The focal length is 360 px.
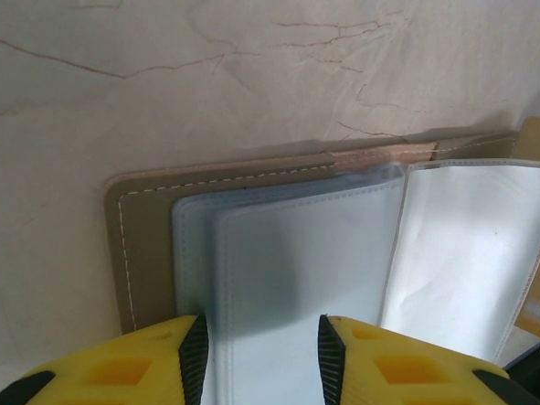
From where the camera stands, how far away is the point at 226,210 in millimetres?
80

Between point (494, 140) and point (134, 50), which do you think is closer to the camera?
point (134, 50)

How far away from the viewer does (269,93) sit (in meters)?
0.09

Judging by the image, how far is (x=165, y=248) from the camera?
0.281 ft

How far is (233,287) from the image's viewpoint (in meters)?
0.09

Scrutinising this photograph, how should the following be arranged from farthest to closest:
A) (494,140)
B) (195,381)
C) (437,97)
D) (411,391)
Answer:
(494,140) > (437,97) > (195,381) > (411,391)

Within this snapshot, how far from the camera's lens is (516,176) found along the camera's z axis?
0.12 meters

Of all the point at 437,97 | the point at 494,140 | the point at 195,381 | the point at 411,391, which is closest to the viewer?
the point at 411,391

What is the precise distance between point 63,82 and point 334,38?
0.06 m

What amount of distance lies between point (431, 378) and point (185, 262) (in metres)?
0.06

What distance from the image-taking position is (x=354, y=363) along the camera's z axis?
65mm

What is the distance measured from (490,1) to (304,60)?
0.235 ft

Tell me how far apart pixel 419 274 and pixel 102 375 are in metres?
0.11

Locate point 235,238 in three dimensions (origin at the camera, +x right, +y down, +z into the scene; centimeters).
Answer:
(-0.8, 0.8, 8.3)

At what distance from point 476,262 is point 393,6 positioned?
3.77 inches

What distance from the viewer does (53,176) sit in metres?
0.07

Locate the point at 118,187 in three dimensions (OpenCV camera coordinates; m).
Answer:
(-0.032, -0.003, 0.075)

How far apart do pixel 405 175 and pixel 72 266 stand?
94mm

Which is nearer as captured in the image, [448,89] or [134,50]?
[134,50]

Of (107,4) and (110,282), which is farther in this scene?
(110,282)

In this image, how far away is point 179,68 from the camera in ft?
0.24

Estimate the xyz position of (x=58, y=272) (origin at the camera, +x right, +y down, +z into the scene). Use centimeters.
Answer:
(-4.5, 1.5, 7.6)

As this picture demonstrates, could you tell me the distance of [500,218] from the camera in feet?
0.41
